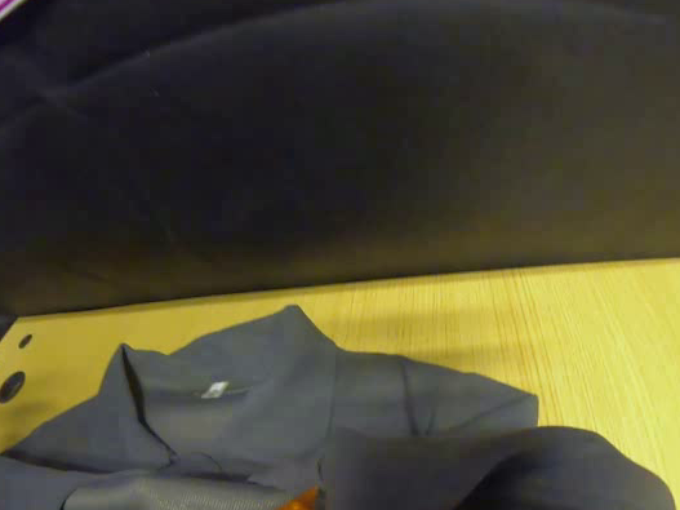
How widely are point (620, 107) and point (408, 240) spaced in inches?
6.78

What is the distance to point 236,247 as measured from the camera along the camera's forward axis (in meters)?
0.296

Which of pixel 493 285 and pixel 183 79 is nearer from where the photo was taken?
pixel 183 79

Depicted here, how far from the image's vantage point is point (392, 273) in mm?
326

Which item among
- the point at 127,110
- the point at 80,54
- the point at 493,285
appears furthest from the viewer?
the point at 493,285

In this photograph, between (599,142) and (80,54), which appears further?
(599,142)

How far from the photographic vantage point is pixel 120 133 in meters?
0.198

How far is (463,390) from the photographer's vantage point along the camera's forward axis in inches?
8.50

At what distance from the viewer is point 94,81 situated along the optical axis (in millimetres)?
166

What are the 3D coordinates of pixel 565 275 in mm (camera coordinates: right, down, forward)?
(182, 13, 299)

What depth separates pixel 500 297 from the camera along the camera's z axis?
0.978 ft

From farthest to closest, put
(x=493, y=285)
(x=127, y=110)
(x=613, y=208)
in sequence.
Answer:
(x=493, y=285), (x=613, y=208), (x=127, y=110)

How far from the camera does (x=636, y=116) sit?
0.171 m

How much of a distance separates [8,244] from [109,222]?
132 millimetres

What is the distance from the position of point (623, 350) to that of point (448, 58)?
230 millimetres

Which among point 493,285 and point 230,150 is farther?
point 493,285

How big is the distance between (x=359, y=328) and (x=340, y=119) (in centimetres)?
17.7

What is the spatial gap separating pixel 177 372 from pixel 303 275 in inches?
5.29

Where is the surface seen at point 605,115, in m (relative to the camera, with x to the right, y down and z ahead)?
(0.138, -0.090, 0.175)

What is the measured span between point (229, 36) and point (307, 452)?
0.816 ft

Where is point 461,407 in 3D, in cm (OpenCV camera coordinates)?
(6.8, 9.3, 20.6)

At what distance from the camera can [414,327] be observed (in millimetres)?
293

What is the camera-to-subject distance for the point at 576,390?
0.213 m
